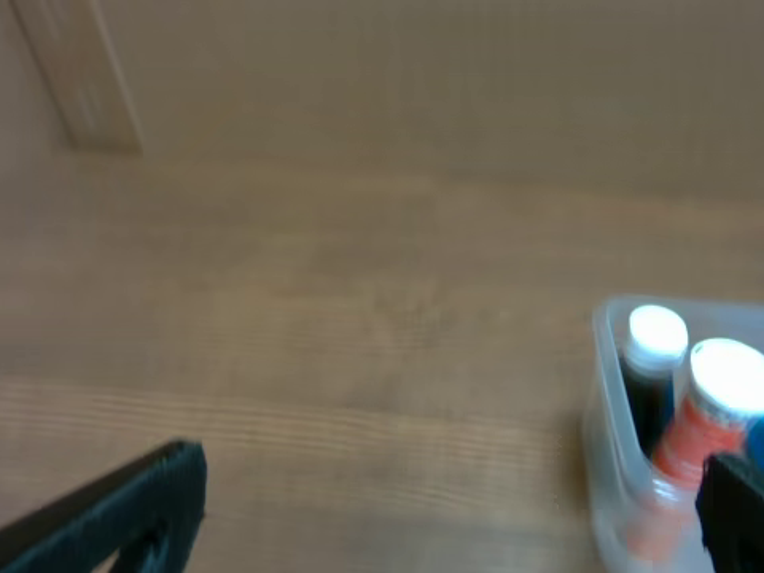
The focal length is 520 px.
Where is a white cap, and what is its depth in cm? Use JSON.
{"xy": [659, 336], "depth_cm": 25.5}
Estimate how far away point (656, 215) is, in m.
0.588
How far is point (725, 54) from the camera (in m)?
0.530
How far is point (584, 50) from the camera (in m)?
0.537
